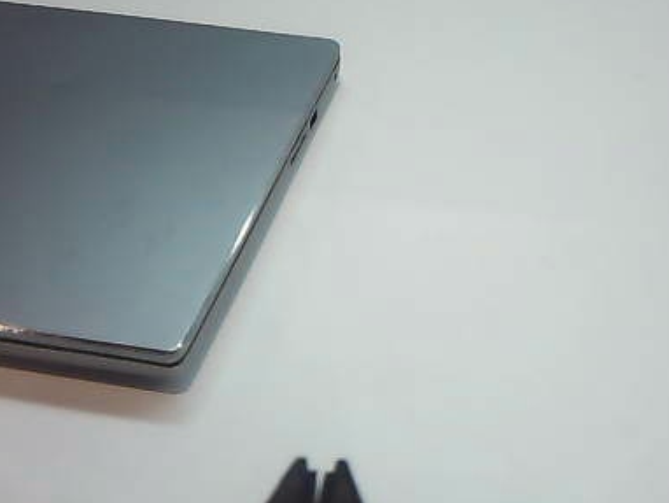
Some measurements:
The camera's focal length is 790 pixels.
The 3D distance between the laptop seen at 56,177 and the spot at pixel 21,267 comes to 53 mm.
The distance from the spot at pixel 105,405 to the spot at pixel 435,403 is 107 mm.
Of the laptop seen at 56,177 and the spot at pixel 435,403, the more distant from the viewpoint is the laptop seen at 56,177.
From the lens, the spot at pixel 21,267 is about 292 mm away.
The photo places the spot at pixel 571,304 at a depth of 301 mm.
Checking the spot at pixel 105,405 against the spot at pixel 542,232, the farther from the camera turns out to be the spot at pixel 542,232.
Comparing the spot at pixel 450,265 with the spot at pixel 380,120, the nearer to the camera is the spot at pixel 450,265.
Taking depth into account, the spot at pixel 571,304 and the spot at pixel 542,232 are 43 mm apart.
